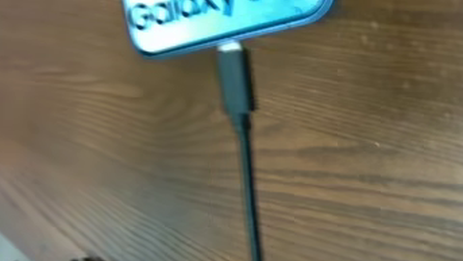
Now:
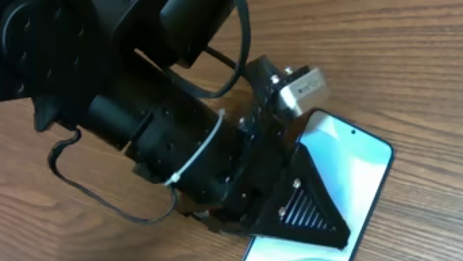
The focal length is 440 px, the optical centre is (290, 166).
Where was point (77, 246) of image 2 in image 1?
[170, 132]
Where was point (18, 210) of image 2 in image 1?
[115, 105]
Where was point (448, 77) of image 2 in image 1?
out of view
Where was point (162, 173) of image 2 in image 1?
hidden
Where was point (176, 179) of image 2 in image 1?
hidden
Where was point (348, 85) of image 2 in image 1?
out of view
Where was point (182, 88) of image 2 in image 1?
moved
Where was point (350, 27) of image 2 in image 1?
out of view
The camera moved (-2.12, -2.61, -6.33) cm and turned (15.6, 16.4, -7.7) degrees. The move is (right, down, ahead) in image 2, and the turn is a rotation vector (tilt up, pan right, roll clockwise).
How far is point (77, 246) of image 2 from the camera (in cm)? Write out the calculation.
Same point in image 1: (170, 132)
Lens distortion: small
With the camera's turn undone = (170, 132) rotated by (-15.6, -16.4, 7.7) degrees = (14, 229)
Disparity in x = 14 - 77 = -63 px
Pixels from centre = 14 - 290 = -276 px
Depth = (focal length * move right - pixels from centre * move ahead) / disparity = (440 * (-2.12) - (-276) * (-6.33)) / (-63) = (-932.8 - 1747.08) / (-63) = -2679.88 / (-63) = 42.5 cm
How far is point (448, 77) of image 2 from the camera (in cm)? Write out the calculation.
Same point in image 1: out of view, so can't triangulate
Depth by eye: about 35.9 cm
